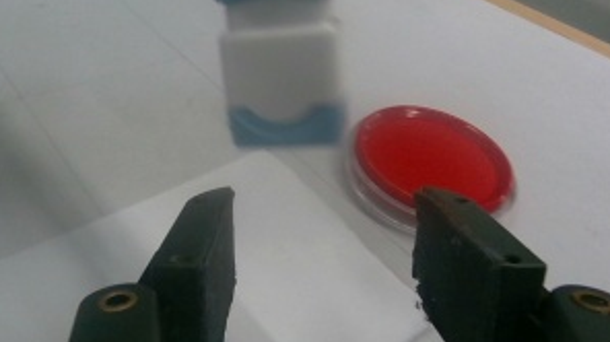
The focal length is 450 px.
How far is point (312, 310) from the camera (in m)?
0.159
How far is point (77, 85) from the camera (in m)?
0.233
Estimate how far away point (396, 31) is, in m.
0.328
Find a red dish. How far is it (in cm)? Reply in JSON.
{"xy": [429, 161], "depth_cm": 20.8}
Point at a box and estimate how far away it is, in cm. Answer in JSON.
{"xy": [281, 64], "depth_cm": 8.9}
